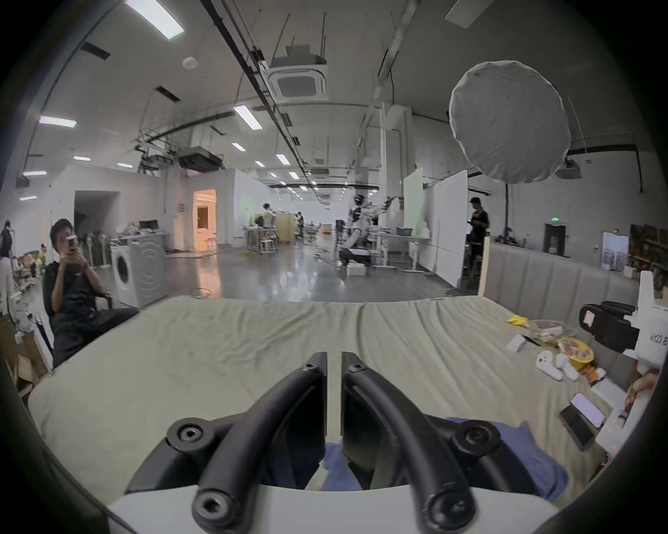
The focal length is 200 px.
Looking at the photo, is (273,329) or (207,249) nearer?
(273,329)

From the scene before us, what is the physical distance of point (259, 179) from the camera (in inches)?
280.69

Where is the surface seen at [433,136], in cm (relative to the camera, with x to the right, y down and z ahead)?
(365.6, -485.5, 567.1)

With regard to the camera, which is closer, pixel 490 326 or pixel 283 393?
pixel 283 393

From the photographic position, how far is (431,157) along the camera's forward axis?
596.3 centimetres

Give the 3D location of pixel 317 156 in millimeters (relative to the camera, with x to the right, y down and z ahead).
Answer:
(-714, -4595, 7341)

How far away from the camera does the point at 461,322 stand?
0.760m

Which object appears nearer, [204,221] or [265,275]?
[265,275]

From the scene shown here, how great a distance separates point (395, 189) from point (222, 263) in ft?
17.474

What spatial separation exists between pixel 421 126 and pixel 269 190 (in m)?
6.248

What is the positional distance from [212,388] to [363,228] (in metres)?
4.187

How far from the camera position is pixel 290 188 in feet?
23.234

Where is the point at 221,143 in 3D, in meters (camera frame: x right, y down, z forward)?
(-4.103, -4.528, 5.486)

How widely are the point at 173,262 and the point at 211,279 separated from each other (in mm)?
2491

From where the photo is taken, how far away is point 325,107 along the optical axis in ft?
16.879

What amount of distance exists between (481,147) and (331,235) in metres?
6.261

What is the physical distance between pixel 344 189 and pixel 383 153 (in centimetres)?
209.0

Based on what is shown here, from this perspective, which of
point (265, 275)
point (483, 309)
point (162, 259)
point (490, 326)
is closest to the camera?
point (490, 326)

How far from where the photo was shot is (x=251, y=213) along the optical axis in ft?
22.890

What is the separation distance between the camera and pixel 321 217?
24.060 ft

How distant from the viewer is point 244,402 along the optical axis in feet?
1.204

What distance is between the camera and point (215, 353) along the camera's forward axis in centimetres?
53.1

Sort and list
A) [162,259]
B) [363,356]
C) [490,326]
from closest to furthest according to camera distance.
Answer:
[363,356], [490,326], [162,259]
